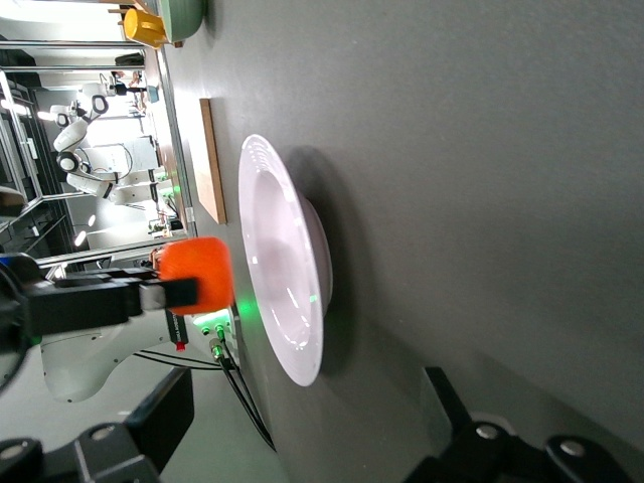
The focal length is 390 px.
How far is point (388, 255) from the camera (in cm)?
22.5
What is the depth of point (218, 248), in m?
0.34
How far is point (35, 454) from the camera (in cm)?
10.1
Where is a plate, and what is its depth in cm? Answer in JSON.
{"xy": [283, 231], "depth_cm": 37.8}
